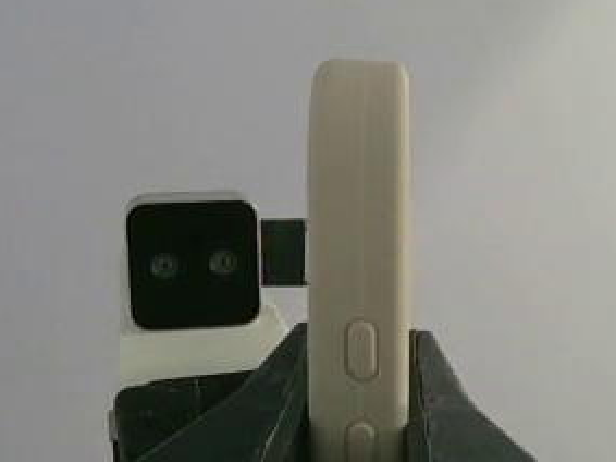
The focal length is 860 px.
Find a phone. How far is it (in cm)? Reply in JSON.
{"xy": [358, 142], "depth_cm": 10.4}
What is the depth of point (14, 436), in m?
0.639
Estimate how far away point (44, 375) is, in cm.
63.8
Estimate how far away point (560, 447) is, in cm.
81.4
